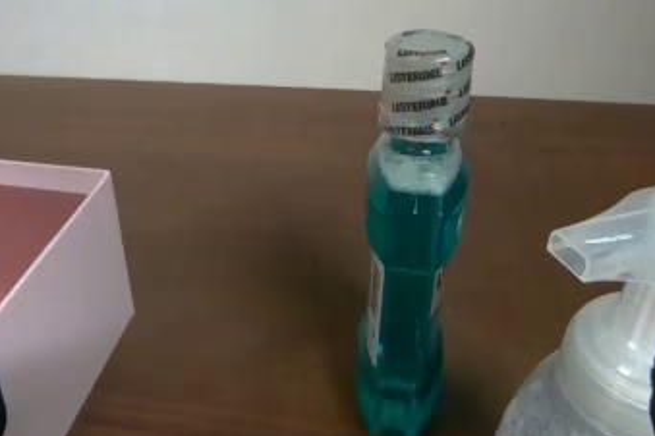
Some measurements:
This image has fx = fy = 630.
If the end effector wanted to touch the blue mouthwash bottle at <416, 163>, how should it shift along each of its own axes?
Right 0.039 meters / down 0.020 meters / forward 0.125 meters

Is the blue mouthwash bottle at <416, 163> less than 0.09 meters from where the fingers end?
No

